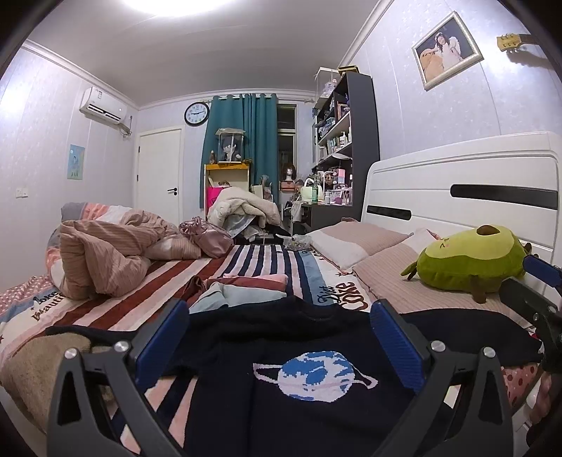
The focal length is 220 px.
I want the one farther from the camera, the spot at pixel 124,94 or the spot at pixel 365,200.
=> The spot at pixel 124,94
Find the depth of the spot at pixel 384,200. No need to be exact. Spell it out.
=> One hundred twenty-nine centimetres
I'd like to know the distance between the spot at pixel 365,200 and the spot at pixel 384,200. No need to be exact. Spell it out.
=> Twenty-seven centimetres
